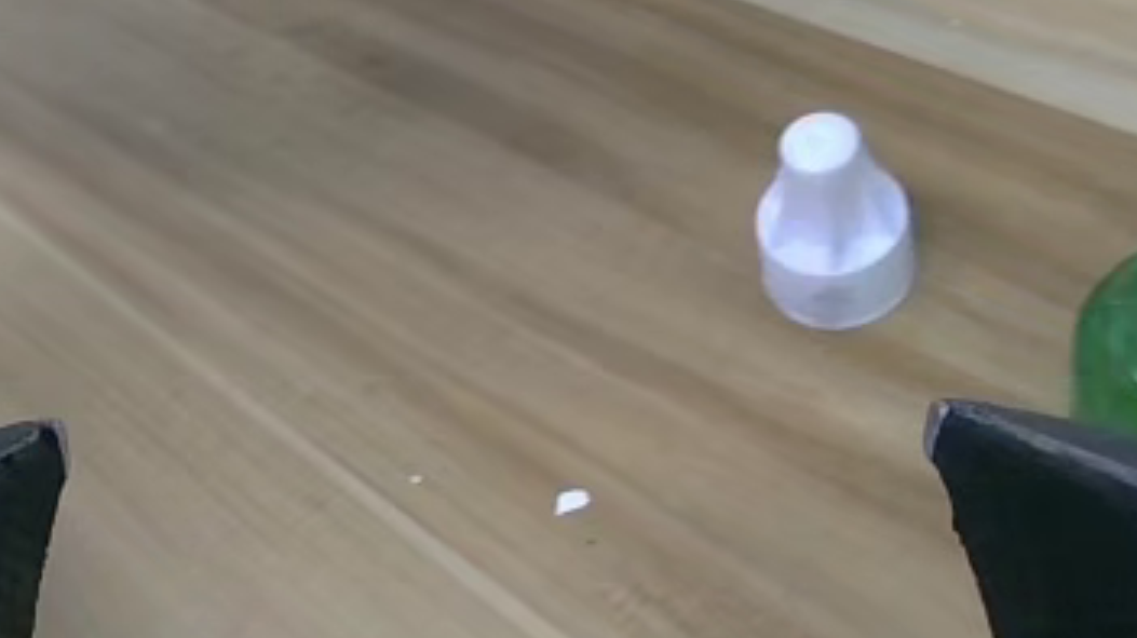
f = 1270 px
What width must the gripper clear to close on the small white cap at (830, 218) (meters)? Digits only.
0.026
